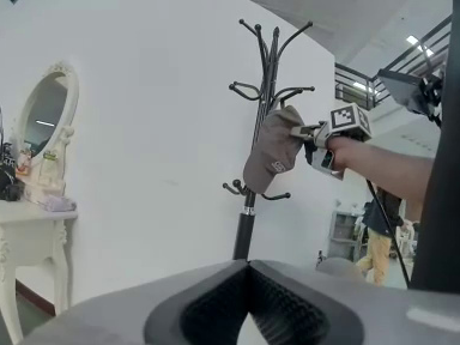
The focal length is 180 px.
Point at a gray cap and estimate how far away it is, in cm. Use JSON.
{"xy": [274, 151], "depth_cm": 49.0}
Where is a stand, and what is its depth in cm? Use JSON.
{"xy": [266, 96], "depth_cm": 60.6}
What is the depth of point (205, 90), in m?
0.90
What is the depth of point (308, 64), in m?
0.99
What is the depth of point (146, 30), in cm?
92.4
